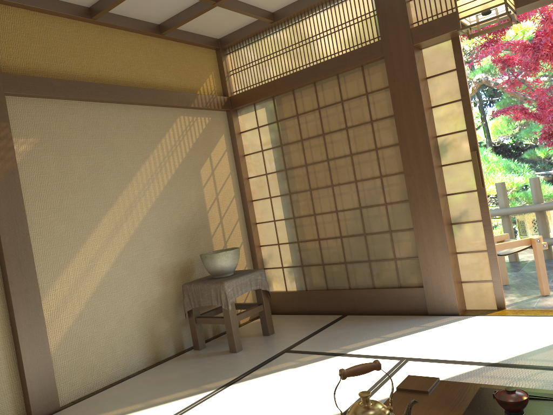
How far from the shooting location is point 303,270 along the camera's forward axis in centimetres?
490

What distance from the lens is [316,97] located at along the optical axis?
458 cm

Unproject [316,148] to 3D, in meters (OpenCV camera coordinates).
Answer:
(0.39, -0.57, 4.65)

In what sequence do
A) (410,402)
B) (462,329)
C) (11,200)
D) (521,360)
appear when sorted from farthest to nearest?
(462,329), (11,200), (521,360), (410,402)

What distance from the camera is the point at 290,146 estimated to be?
4.83 metres

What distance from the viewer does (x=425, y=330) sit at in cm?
365

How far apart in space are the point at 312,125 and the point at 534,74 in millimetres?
4079

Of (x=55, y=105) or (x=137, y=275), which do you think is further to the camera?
(x=137, y=275)

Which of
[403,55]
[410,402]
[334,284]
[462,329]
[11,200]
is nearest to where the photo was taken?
[410,402]

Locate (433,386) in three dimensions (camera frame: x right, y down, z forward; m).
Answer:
(0.61, 0.69, 1.85)

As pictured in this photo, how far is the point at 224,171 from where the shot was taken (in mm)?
5034

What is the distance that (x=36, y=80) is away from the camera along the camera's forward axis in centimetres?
349

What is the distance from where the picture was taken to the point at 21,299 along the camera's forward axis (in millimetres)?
3209

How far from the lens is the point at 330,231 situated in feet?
15.3

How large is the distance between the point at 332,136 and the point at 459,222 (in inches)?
54.1

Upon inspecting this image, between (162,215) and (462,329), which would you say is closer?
(462,329)

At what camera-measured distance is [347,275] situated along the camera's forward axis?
4589mm

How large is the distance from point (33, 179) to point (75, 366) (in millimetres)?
1396

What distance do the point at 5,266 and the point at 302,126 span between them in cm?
283

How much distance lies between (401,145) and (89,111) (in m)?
2.59

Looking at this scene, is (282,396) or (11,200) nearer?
(282,396)

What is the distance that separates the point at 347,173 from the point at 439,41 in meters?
1.36

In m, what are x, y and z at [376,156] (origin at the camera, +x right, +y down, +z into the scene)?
(0.90, -0.45, 4.28)
